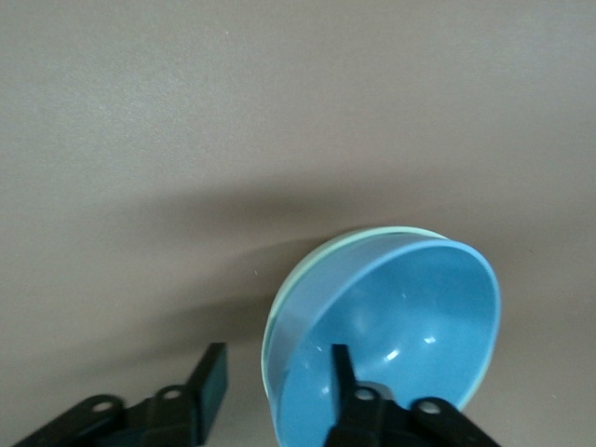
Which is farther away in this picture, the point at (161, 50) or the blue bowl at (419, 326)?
The blue bowl at (419, 326).
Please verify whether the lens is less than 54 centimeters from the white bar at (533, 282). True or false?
This image doesn't seem to have a white bar in it.
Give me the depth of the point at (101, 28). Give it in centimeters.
About 18.4 centimeters.
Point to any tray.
This photo doesn't show any tray.
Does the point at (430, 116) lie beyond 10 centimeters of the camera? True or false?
True.
